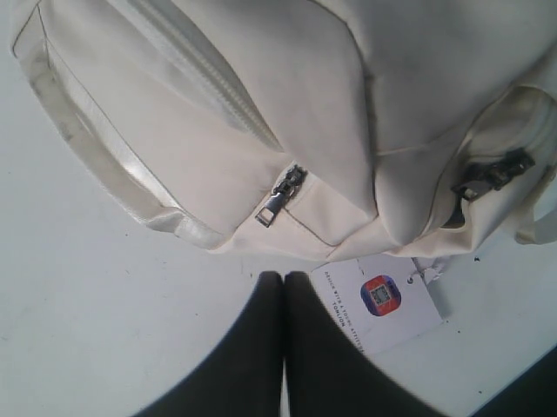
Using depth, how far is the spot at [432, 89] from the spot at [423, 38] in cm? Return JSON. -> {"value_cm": 1.6}
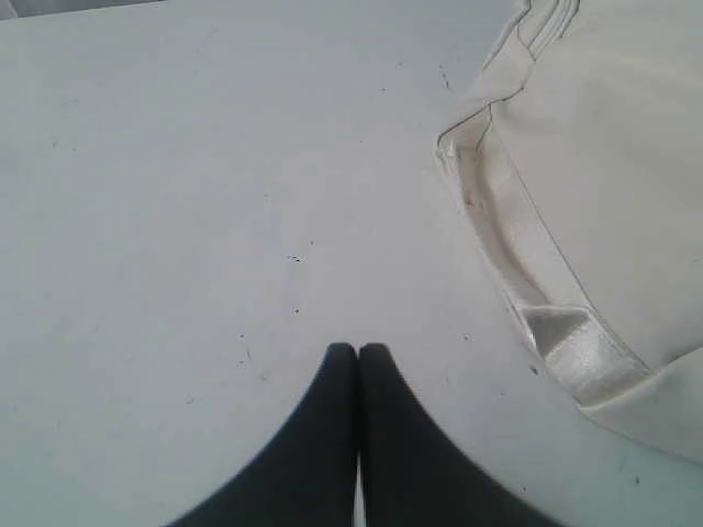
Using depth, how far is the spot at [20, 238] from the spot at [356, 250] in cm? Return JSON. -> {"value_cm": 22.3}
